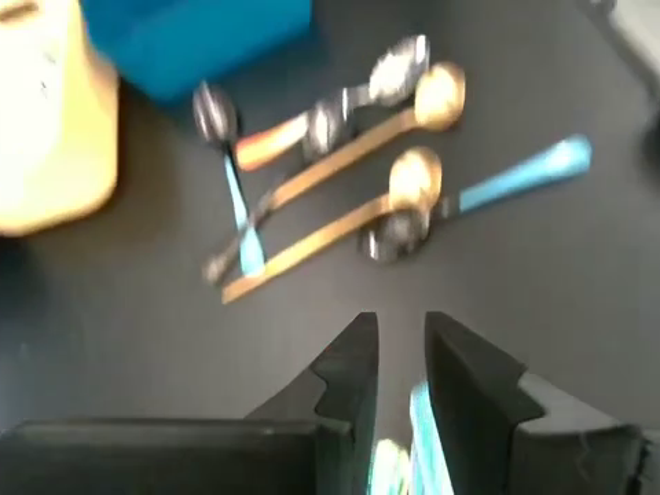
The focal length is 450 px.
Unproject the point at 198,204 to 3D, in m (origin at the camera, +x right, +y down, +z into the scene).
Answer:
(-0.104, -0.034, 0.361)

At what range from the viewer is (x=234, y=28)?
377 millimetres

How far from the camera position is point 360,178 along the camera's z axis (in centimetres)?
33.2

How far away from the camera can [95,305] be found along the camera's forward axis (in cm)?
34.9

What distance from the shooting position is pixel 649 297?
25.3 centimetres

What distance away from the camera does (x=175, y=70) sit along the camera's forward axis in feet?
1.28

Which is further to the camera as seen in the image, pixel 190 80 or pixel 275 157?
pixel 190 80

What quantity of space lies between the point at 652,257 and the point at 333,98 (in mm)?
257

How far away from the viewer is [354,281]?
30.4 centimetres

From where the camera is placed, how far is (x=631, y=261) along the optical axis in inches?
10.34

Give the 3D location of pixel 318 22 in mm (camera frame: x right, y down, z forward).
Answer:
(-10, -204, 405)

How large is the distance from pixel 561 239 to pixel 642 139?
94 millimetres

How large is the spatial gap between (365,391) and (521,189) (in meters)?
0.27

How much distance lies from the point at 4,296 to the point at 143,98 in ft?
0.68

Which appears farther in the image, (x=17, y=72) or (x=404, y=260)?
(x=17, y=72)

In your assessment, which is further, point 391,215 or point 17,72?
point 17,72

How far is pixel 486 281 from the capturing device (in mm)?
281
